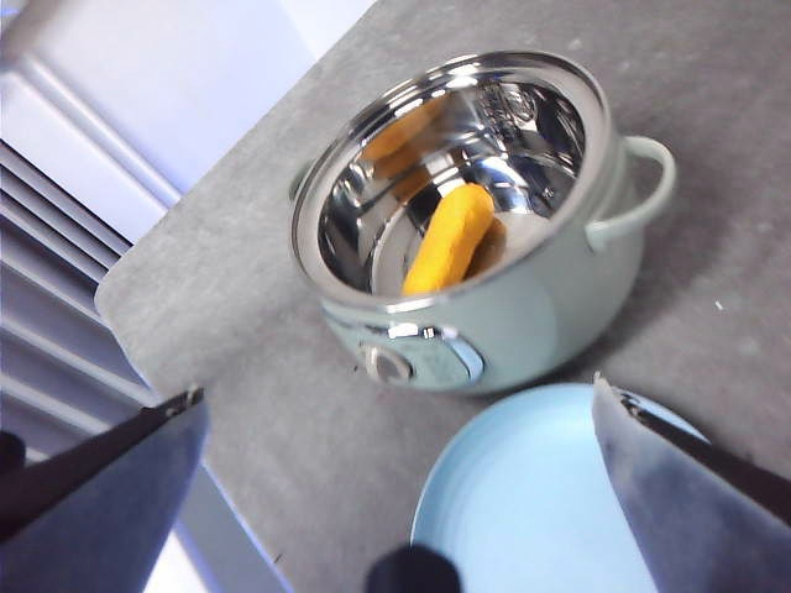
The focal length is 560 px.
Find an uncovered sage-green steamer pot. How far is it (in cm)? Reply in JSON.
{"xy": [519, 315], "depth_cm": 33.1}
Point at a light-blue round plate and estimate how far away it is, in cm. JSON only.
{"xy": [519, 519], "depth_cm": 35.7}
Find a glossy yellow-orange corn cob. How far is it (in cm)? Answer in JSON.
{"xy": [451, 239], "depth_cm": 41.6}
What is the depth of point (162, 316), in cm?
67.4
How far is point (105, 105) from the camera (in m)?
1.26
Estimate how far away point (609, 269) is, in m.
0.35
